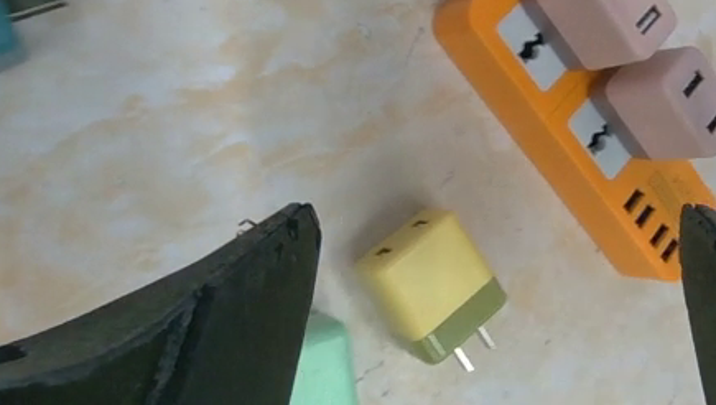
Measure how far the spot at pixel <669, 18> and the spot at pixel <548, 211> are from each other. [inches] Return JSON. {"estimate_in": 4.2}
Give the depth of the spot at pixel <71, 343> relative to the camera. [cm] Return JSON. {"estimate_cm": 8.8}
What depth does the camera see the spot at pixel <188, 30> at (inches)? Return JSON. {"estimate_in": 10.1}
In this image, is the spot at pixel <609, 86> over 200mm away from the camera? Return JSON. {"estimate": true}
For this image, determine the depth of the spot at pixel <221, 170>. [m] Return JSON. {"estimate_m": 0.264}
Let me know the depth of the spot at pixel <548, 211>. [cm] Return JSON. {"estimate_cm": 31.3}
